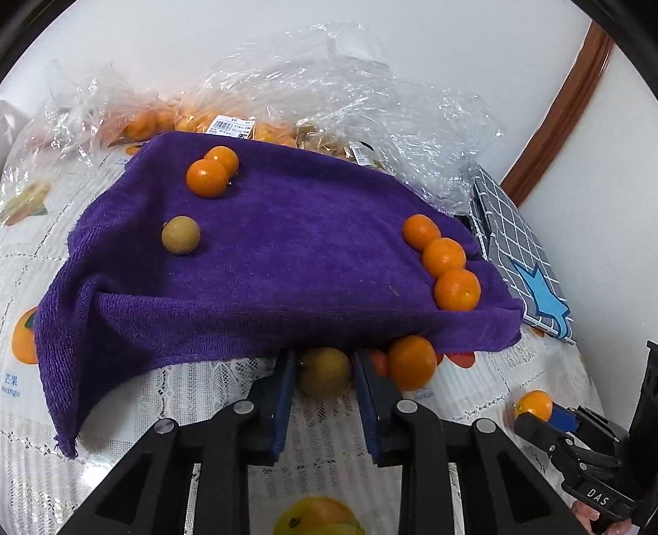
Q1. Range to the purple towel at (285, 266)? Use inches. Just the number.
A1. 6.9

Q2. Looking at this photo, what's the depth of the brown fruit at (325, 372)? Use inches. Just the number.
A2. 4.4

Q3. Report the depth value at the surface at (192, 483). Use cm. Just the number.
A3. 7.0

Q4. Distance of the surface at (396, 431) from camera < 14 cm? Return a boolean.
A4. true

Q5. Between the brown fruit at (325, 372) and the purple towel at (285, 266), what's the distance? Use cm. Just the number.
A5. 8.5

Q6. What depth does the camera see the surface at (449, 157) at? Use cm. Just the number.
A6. 31.9

